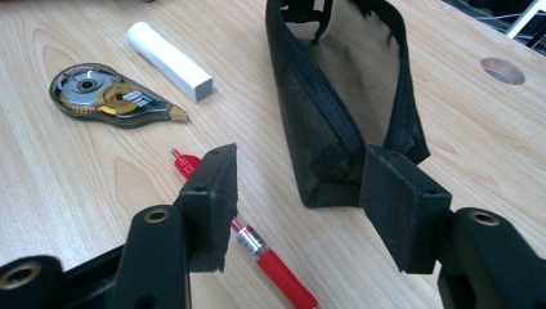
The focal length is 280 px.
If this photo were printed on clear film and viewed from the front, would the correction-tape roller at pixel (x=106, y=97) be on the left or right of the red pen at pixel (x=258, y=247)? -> Left
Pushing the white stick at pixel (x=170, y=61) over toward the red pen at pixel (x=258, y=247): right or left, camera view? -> Right
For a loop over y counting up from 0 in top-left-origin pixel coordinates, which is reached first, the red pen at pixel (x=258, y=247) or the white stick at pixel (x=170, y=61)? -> The white stick
